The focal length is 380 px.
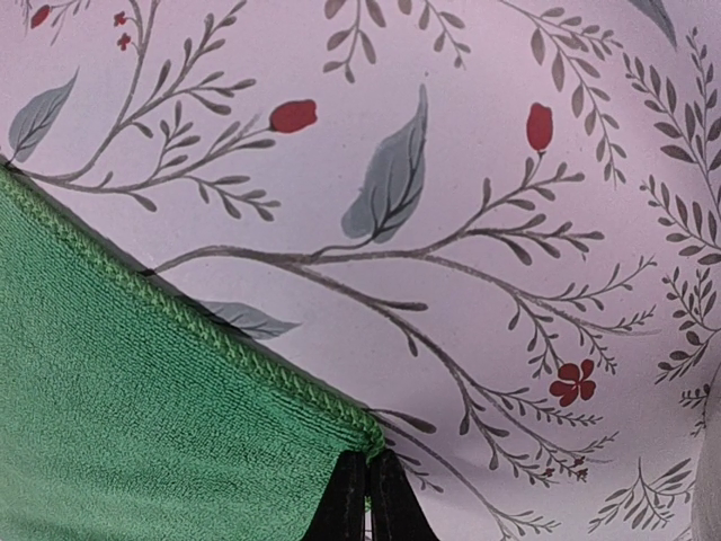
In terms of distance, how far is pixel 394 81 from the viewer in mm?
69

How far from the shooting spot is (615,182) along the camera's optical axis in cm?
7.2

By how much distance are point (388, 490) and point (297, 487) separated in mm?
37

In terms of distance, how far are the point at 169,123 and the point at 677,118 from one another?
11.8cm

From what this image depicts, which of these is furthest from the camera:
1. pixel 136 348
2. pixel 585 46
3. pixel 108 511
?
pixel 108 511

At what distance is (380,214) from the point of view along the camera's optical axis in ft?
0.25

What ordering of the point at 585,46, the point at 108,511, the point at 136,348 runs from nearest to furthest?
the point at 585,46
the point at 136,348
the point at 108,511

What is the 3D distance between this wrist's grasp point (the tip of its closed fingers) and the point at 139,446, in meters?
0.07

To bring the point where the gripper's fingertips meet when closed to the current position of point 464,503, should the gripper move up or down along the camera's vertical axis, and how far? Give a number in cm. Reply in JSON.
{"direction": "down", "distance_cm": 1.9}

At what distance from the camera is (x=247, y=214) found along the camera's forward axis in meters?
0.08

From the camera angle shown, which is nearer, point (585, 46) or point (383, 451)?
point (585, 46)

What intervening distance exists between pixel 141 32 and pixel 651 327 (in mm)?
145

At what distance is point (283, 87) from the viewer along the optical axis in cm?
7.0

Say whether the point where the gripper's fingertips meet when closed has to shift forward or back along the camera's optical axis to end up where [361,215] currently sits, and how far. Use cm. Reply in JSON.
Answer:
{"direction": "back", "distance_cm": 1.7}

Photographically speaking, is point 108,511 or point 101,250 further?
point 108,511

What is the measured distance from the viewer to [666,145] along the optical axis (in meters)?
0.07

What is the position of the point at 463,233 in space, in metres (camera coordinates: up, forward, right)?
(0.007, 0.077, 0.021)

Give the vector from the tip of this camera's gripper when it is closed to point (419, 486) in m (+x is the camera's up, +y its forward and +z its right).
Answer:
(-0.010, 0.003, 0.015)

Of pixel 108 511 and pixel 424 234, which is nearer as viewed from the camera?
pixel 424 234

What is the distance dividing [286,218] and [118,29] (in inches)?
2.48

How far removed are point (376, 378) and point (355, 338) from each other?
11 millimetres

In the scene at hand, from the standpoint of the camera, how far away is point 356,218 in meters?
0.08

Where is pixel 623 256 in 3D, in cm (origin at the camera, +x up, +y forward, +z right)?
(0.3, 7.6, 6.2)

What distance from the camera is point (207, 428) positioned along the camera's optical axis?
0.09 meters

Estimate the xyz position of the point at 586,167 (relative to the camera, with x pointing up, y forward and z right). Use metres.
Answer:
(0.022, 0.071, 0.048)

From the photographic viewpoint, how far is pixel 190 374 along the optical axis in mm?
86
